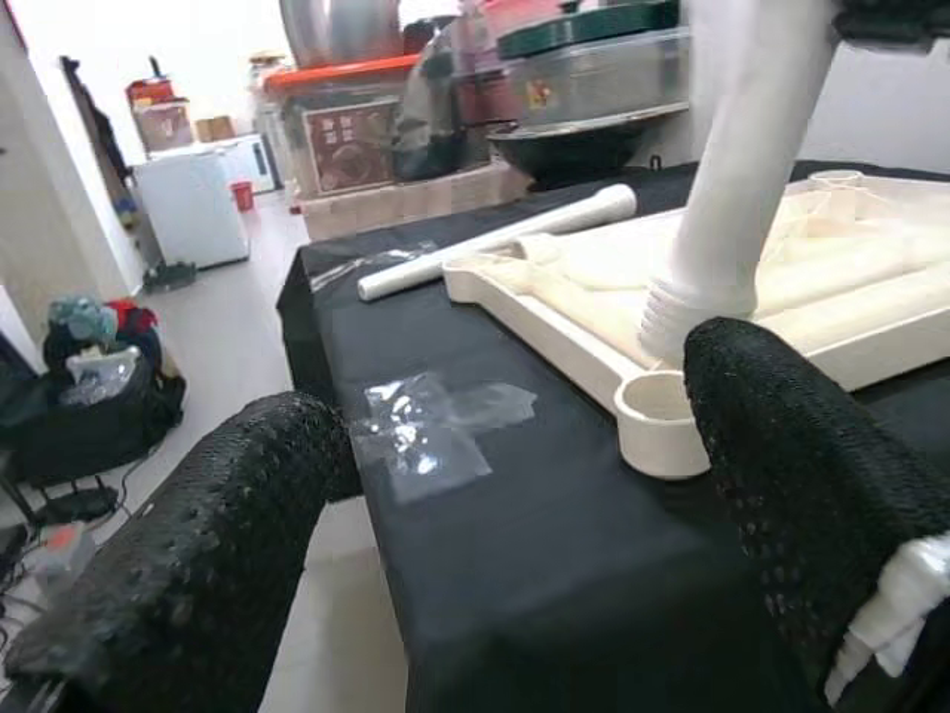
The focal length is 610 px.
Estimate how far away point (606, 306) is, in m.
0.471
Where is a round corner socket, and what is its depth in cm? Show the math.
Location: (661, 444)
Endpoints: (640, 376), (672, 480)
Apparent size = sqrt((672 - 640)^2 + (480 - 376)^2) = 109 px
Real size ≈ 5.8 cm
Distance from the camera = focal length * real size / apparent size = 610 * 5.8 / 109 = 32.5 cm
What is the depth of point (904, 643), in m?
0.058
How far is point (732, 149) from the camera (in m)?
0.254
